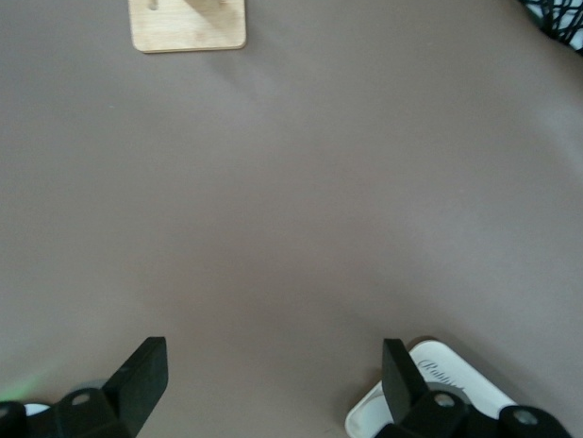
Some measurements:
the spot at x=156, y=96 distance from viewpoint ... 54.3 centimetres.
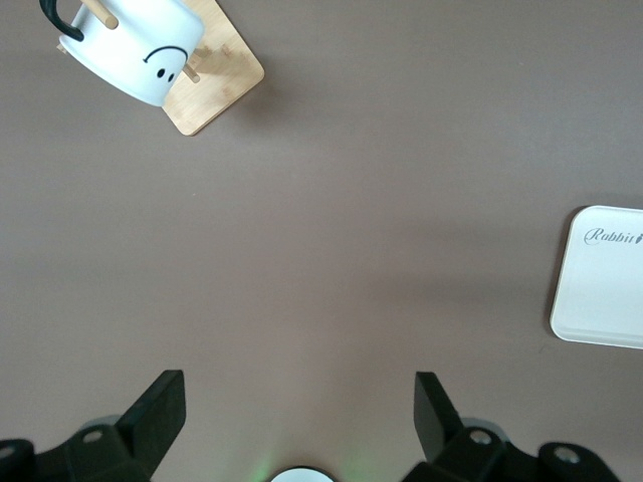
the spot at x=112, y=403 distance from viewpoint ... 71.1 centimetres.
